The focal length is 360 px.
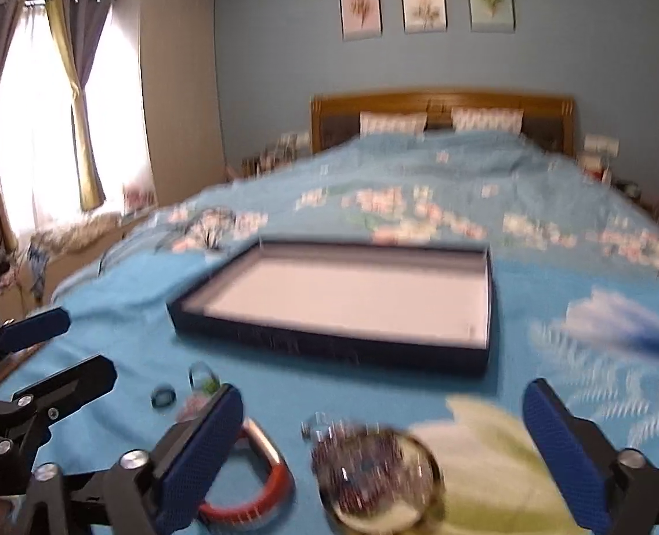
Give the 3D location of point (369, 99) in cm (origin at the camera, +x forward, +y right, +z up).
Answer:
(222.2, 23.7, 114.4)

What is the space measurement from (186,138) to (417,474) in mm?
2916

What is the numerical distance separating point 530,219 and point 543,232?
4.21 inches

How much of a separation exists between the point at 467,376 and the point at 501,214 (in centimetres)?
78.3

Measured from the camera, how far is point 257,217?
1.106m

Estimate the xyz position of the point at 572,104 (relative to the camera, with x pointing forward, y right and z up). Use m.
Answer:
(1.673, 1.465, 1.068)

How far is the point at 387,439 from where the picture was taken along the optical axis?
180 mm

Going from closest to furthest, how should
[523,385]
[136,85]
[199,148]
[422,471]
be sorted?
[422,471]
[523,385]
[136,85]
[199,148]

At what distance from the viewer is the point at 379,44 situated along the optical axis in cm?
209.4

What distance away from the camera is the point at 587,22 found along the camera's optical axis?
4.632ft

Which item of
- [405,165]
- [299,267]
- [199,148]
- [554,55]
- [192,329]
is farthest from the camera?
[199,148]

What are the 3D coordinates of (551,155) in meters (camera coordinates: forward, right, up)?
(1.687, 1.248, 0.672)

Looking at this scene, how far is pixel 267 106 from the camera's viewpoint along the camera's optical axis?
263.8 cm

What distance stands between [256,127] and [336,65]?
0.850m

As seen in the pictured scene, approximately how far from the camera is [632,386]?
18.1 centimetres

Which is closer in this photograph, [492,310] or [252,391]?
[252,391]

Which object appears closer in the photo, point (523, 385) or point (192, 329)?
point (523, 385)

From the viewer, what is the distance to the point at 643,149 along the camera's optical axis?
1.570 metres

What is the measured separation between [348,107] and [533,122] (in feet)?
4.035

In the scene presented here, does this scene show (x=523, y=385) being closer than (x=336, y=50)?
Yes

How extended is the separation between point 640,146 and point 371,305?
2.480 metres

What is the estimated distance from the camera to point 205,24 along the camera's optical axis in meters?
2.411

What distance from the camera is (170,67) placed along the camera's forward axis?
2.239 meters
